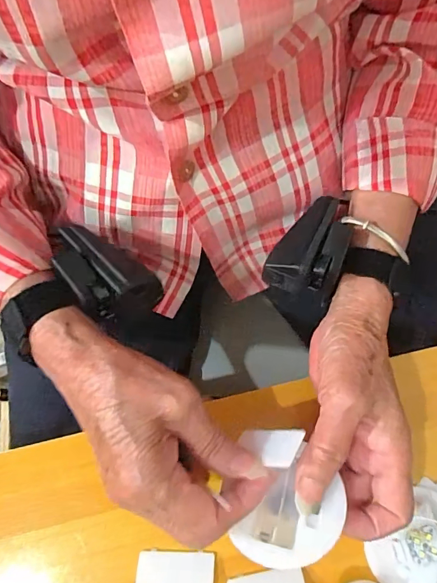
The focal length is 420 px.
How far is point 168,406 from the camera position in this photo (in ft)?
0.675

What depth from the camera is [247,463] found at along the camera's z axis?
215mm

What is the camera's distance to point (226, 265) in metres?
0.349

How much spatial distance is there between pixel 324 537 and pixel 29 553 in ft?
0.632

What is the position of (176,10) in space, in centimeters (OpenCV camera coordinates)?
(-1.5, -10.8, 17.3)

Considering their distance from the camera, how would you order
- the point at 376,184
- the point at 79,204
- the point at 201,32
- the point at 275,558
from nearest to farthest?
1. the point at 201,32
2. the point at 275,558
3. the point at 376,184
4. the point at 79,204

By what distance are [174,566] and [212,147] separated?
264mm

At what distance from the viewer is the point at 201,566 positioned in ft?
0.827

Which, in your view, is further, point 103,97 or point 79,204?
point 79,204

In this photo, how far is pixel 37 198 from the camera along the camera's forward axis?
31.2 cm

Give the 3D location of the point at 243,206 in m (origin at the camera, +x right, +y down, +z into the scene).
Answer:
(0.018, -0.059, 0.297)

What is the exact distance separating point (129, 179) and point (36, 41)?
10.1cm

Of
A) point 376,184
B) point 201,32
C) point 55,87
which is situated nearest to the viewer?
point 201,32

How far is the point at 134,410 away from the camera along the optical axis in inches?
8.03

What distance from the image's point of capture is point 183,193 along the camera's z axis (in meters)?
0.271

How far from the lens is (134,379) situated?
213 mm

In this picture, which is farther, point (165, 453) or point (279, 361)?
point (279, 361)

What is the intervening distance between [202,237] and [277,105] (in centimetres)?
9.9

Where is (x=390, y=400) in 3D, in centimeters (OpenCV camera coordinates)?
(9.2, 5.8, 21.4)

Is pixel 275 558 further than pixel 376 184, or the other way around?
pixel 376 184

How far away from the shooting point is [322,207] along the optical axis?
270 mm

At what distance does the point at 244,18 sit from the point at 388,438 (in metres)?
0.204

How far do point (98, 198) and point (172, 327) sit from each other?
0.158 meters
